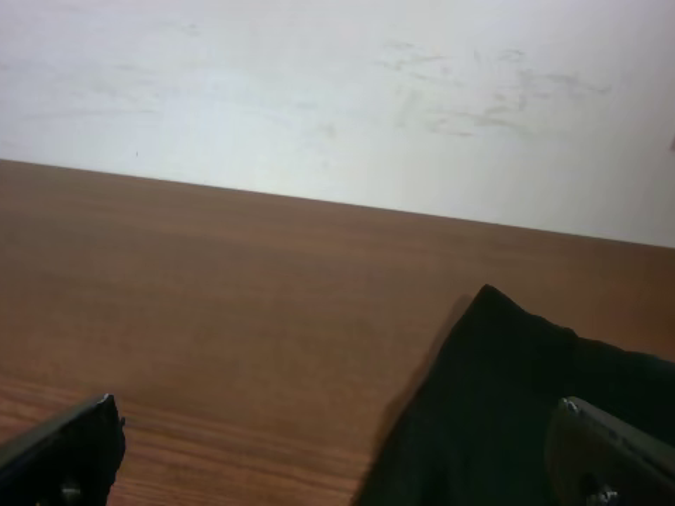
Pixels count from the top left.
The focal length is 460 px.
Comparing the point at x=308, y=307 and the point at x=416, y=120, the more distant object is the point at x=416, y=120.
From where the picture was taken, the point at x=356, y=323 is about 40.4 cm away.
The camera sees the point at x=416, y=190 at a depth of 61.9 cm.
From where the picture was taken, the point at x=231, y=58 is about 56.7 cm away.
